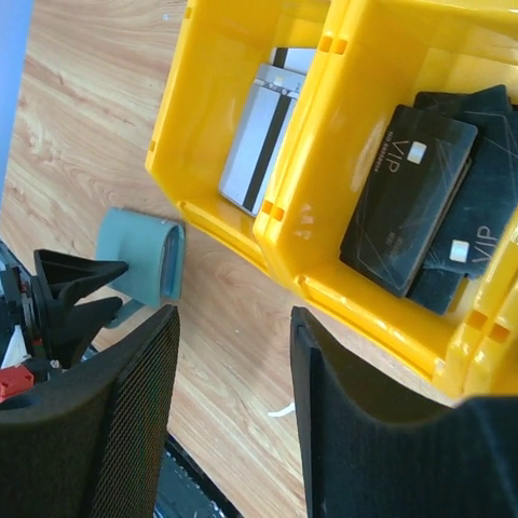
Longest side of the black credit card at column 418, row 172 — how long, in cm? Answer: Roughly 10.2 cm.
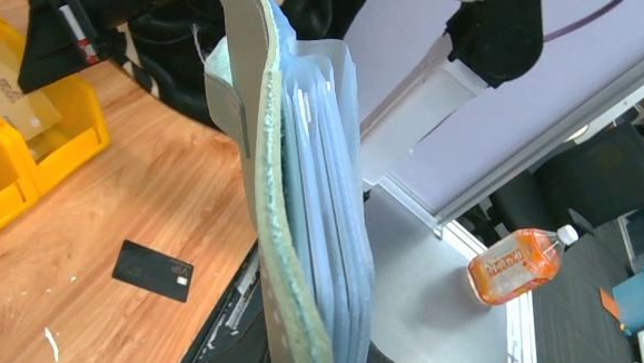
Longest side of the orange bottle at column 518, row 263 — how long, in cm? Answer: Roughly 20.2 cm.
